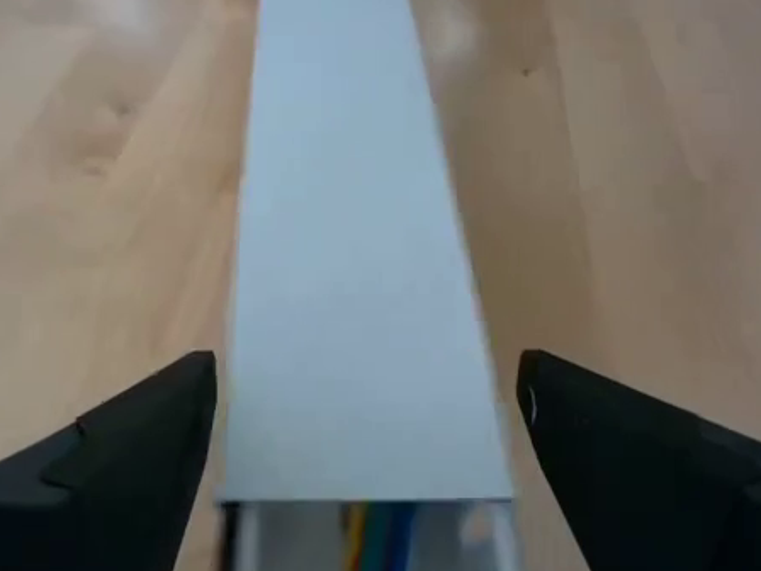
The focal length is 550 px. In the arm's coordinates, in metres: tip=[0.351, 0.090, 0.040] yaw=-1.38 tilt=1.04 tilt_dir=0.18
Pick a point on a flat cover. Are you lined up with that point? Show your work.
Flat cover: pixel (355, 310)
Spot straight below the gripper: (376, 375)
Gap right in the picture ~ -0.004 m
Gap up in the picture ~ 0.010 m
Picture right, in the arm's axes = (cos(yaw), sin(yaw)) = (cos(-1.38), sin(-1.38)) = (0.190, -0.982)
Picture up, in the arm's axes = (-sin(yaw), cos(yaw)) = (0.982, 0.190)
Move = gap right * picture right + gap up * picture up = -0.004 * (0.190, -0.982) + 0.010 * (0.982, 0.190) = (0.009, 0.006) m
Goal = tip + move = (0.351, 0.090) + (0.009, 0.006) = (0.360, 0.096) m
Length of the move = sqrt(0.009**2 + 0.006**2) = 0.011 m
Lined up (within 0.02 m)? 0.011 < 0.02, so yes
